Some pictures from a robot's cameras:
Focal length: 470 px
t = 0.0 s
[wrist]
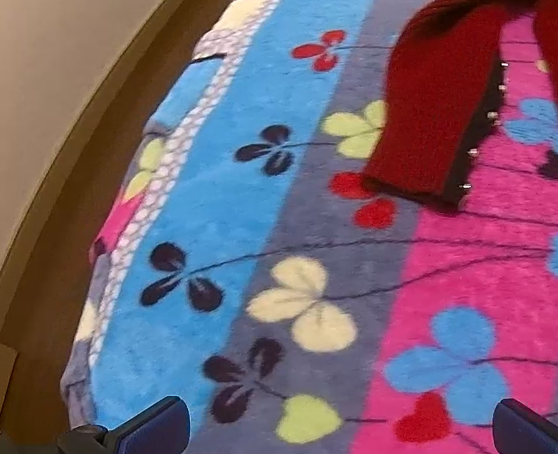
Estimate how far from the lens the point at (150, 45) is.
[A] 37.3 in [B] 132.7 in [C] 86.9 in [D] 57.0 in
[D] 57.0 in
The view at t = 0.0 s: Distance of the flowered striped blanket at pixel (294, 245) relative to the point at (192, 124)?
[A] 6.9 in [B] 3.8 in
[A] 6.9 in
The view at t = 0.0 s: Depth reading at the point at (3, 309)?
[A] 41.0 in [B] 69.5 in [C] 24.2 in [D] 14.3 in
[A] 41.0 in
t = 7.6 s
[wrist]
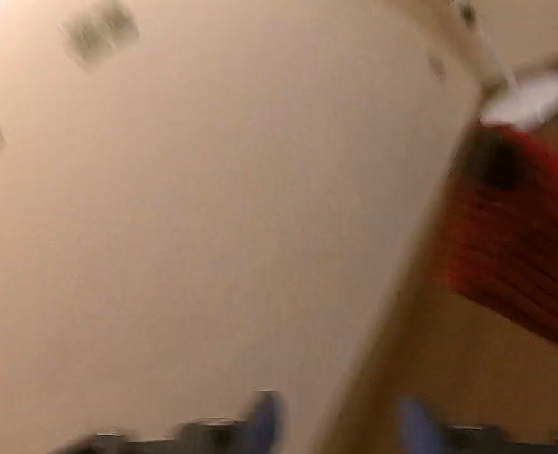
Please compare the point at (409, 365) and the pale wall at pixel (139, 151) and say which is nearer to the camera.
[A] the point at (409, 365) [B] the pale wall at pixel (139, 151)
[B] the pale wall at pixel (139, 151)
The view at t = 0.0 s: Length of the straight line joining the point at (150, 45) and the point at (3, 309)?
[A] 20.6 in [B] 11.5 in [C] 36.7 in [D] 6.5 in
[C] 36.7 in
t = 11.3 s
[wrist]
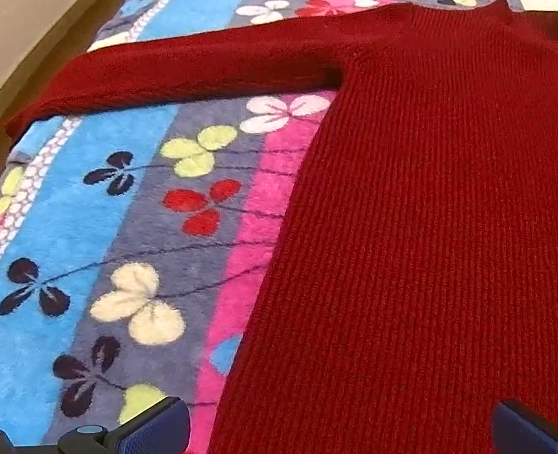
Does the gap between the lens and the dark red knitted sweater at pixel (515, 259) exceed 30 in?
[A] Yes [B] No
[B] No
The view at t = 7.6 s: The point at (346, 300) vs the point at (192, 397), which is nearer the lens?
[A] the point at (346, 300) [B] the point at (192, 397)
[B] the point at (192, 397)
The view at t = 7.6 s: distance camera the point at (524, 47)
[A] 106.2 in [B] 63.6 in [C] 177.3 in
[B] 63.6 in
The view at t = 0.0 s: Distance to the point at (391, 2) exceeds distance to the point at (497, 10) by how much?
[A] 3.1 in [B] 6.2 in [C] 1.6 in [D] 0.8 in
[A] 3.1 in
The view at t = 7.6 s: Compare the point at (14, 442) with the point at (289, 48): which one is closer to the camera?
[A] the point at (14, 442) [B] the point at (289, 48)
[A] the point at (14, 442)
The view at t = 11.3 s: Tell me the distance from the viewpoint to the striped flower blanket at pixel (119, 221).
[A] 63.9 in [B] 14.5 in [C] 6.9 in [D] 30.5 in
[B] 14.5 in
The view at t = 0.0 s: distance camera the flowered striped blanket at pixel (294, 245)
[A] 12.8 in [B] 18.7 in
[A] 12.8 in
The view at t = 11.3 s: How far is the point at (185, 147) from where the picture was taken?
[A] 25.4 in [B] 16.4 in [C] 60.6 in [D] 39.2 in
[B] 16.4 in
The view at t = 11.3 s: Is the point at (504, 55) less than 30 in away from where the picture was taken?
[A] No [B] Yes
[B] Yes
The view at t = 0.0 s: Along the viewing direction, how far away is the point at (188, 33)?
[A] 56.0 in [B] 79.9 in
[A] 56.0 in
